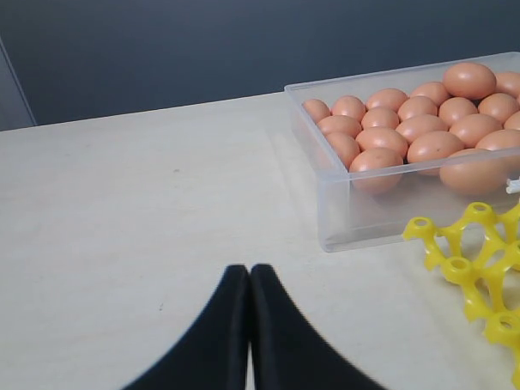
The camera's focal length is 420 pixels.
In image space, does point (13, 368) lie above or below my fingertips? Below.
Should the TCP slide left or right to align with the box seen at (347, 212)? Right.
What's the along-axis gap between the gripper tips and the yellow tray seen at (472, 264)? Around 15.3 cm.
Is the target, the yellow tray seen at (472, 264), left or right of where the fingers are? Right.
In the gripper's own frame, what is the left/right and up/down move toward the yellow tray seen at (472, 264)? 15.5 cm to the right, 8.1 cm down.
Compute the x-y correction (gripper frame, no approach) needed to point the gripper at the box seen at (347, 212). 8.4 cm to the right, 7.1 cm down.
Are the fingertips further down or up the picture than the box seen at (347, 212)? Down.
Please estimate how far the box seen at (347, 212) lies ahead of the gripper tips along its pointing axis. Around 21.6 cm.
